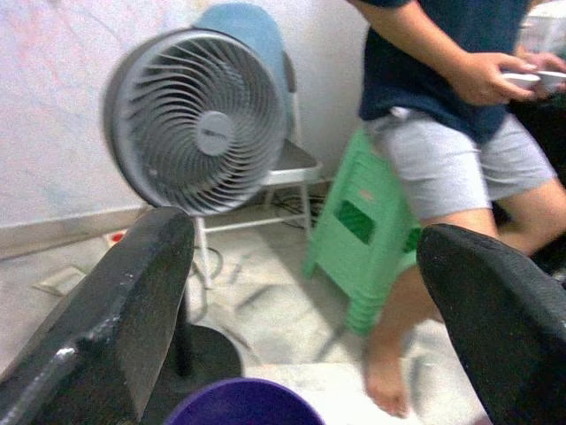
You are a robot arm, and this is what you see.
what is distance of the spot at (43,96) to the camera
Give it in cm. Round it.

101

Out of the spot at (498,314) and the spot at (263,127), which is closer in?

spot at (498,314)

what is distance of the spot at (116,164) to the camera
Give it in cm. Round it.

46

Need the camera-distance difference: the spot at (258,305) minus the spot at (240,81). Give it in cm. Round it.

59

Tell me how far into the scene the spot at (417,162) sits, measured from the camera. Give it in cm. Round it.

74

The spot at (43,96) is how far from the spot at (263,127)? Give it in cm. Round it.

82

